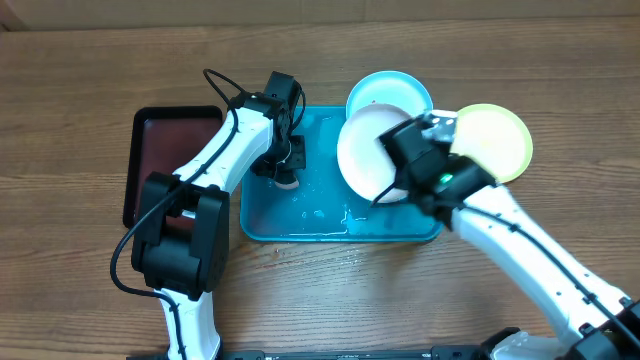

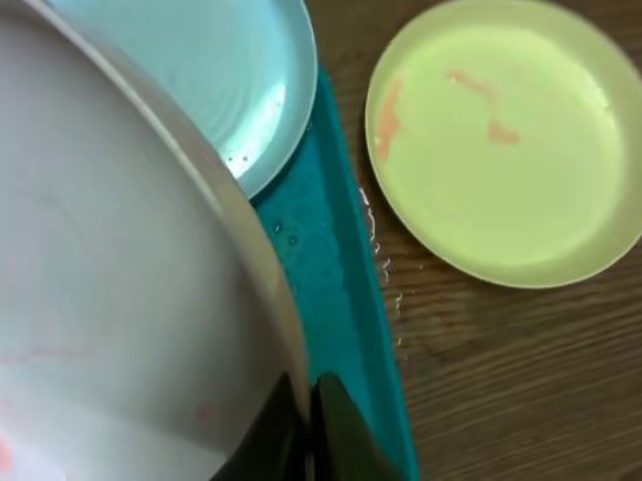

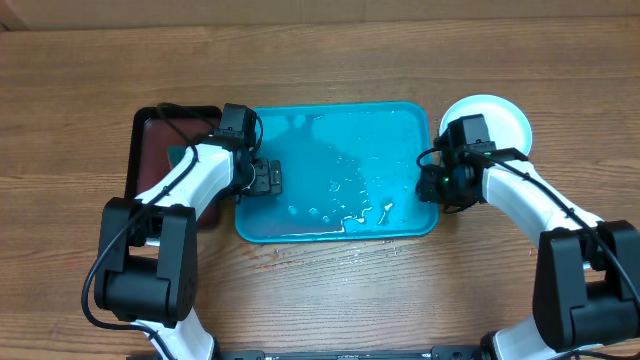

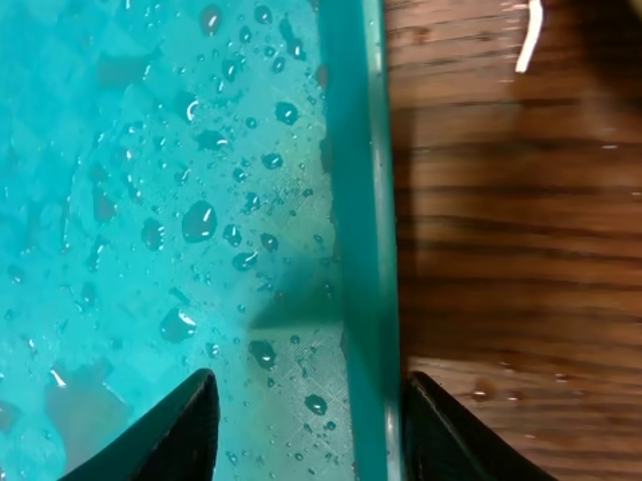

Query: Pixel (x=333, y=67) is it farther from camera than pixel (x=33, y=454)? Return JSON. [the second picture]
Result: {"answer": true}
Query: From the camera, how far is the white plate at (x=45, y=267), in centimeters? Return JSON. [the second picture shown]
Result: {"answer_cm": 11.7}
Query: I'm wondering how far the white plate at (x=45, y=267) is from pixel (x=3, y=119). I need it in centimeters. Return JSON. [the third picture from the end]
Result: {"answer_cm": 4.0}
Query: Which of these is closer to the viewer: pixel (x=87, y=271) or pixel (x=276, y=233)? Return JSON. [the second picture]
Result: {"answer": "pixel (x=87, y=271)"}
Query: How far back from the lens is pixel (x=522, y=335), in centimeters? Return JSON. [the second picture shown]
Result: {"answer_cm": 26.5}
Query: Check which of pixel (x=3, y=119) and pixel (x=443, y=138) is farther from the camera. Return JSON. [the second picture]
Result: {"answer": "pixel (x=443, y=138)"}
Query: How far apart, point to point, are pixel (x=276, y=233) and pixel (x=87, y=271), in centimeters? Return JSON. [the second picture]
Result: {"answer_cm": 14.5}
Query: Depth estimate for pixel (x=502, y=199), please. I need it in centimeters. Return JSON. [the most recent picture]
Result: {"answer_cm": 9.7}
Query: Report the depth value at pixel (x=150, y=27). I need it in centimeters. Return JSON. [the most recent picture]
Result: {"answer_cm": 10.1}
